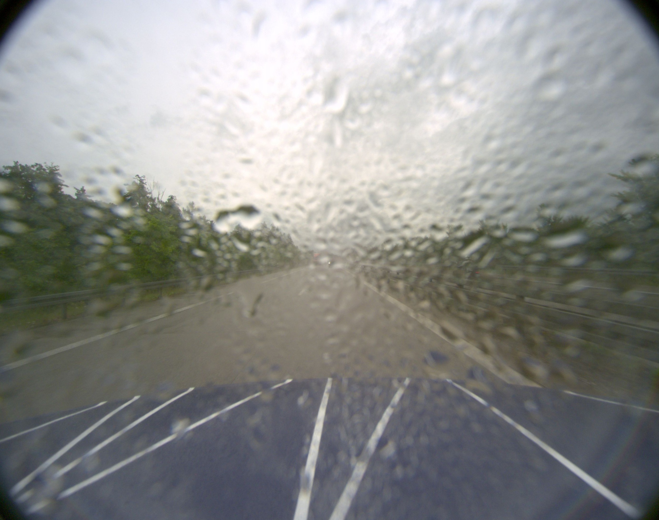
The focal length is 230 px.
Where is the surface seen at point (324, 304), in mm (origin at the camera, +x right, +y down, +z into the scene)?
(-243, 1511, 8276)

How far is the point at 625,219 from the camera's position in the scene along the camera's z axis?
15.7 m

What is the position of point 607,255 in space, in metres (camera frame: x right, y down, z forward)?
(19.28, -0.52, 16.13)

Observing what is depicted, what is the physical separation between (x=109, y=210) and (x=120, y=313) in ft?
195

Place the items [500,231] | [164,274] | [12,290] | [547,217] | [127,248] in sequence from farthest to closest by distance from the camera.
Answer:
1. [500,231]
2. [547,217]
3. [164,274]
4. [127,248]
5. [12,290]

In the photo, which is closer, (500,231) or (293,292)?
(293,292)

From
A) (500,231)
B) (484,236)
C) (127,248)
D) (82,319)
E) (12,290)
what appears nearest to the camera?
(82,319)

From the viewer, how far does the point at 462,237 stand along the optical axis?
34666mm

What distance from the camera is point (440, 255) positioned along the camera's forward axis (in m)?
39.8

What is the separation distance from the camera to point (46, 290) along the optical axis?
878 cm

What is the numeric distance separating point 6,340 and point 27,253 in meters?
5.40

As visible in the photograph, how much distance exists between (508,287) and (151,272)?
1826 cm

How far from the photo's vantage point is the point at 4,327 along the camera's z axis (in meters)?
7.49

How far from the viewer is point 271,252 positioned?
43.6 metres

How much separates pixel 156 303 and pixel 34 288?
3640mm

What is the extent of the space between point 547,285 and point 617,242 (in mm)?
14388

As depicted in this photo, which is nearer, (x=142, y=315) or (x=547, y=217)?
(x=142, y=315)

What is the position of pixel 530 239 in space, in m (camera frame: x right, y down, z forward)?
(19.50, -2.24, 22.62)

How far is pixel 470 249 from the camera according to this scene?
32.1 m

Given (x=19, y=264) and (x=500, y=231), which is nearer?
(x=19, y=264)

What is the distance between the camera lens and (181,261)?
18.2m

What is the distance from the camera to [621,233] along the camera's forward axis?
15.7m

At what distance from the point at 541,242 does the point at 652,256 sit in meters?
7.25
